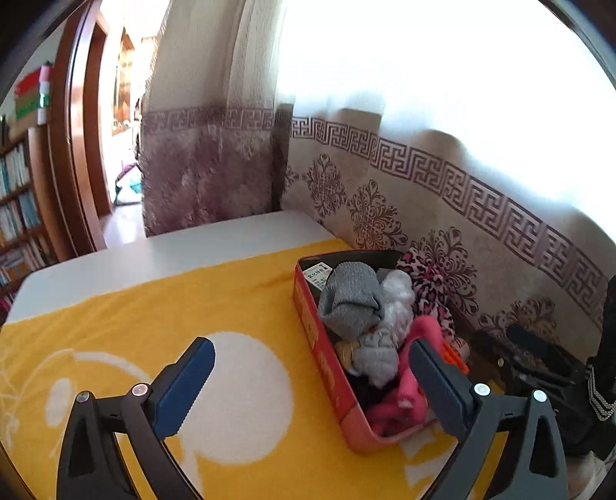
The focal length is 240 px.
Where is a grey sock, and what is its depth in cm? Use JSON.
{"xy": [350, 303], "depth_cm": 18.5}
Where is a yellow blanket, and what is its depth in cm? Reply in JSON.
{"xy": [153, 307], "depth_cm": 27.0}
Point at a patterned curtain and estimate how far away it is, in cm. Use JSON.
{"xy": [462, 200], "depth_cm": 21.9}
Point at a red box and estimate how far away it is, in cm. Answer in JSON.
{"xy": [327, 369], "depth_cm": 21.0}
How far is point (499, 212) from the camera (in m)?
0.181
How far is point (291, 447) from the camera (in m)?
0.168
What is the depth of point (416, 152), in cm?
26.1
